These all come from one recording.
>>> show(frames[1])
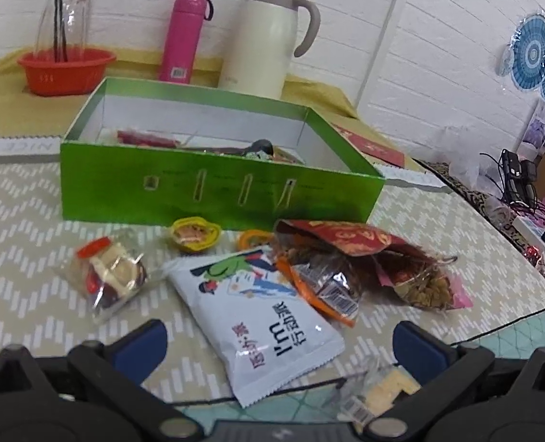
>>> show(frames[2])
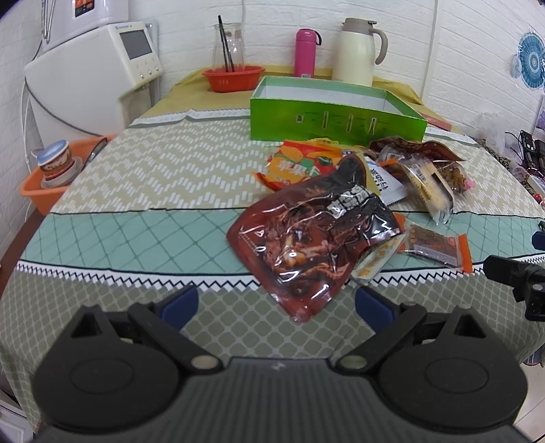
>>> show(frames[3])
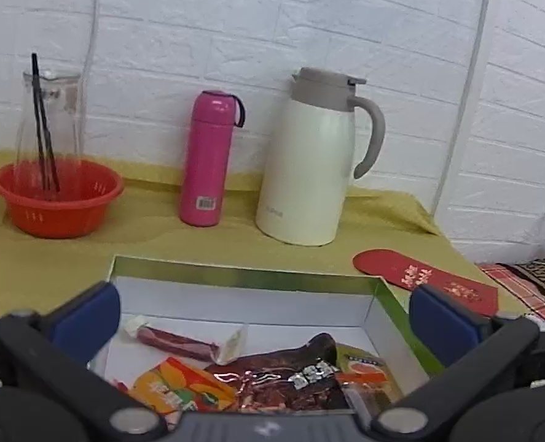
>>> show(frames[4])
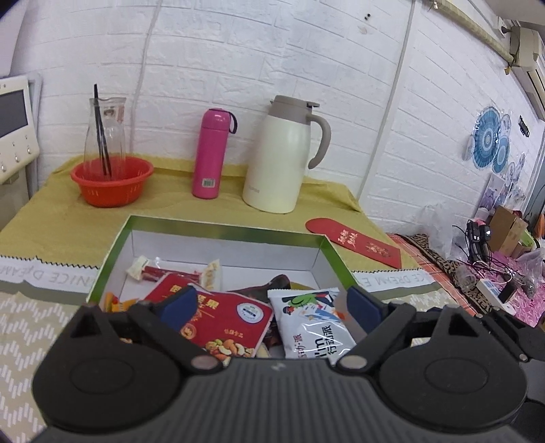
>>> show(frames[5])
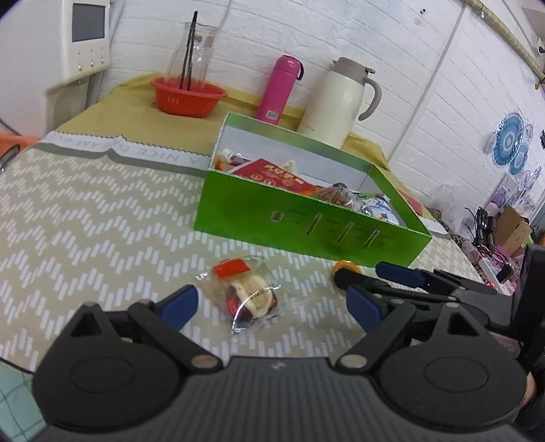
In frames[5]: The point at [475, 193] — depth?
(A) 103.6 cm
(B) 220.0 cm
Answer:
(A)
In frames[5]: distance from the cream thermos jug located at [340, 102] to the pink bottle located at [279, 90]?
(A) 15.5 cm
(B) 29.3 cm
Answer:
(A)
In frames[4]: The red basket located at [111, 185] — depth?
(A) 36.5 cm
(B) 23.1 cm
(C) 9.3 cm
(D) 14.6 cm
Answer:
(A)
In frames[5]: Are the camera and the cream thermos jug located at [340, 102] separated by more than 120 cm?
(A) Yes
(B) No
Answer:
(B)
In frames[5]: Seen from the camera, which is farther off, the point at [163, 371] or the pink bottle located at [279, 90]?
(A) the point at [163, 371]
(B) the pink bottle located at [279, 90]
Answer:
(B)
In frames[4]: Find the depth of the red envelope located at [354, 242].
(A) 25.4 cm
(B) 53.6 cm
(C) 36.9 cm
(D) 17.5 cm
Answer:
(B)
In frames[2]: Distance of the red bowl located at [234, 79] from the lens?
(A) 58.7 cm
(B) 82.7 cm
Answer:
(A)
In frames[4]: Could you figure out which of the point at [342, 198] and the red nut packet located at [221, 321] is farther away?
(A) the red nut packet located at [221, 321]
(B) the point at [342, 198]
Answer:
(B)
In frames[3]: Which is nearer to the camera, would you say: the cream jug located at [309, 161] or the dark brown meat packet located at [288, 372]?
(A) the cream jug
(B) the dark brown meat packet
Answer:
(B)
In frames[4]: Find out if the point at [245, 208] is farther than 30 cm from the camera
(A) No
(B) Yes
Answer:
(B)
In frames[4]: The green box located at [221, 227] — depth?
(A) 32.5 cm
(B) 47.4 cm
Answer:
(A)
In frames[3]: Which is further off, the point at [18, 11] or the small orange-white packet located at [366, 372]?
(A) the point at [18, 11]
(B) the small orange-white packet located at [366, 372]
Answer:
(A)
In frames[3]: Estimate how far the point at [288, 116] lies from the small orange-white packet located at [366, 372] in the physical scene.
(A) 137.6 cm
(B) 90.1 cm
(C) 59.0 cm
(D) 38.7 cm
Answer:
(D)
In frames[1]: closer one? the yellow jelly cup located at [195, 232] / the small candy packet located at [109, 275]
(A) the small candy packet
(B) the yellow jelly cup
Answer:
(A)
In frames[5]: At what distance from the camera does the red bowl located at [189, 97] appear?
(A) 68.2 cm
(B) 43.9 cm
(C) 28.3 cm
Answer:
(B)
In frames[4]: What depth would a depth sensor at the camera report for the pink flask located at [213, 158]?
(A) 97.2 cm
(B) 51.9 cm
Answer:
(B)
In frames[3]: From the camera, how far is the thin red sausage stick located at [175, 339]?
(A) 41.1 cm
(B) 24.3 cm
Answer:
(A)
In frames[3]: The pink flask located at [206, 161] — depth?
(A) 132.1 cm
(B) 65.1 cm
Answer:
(B)
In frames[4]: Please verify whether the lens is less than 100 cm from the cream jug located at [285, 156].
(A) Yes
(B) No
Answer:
(A)
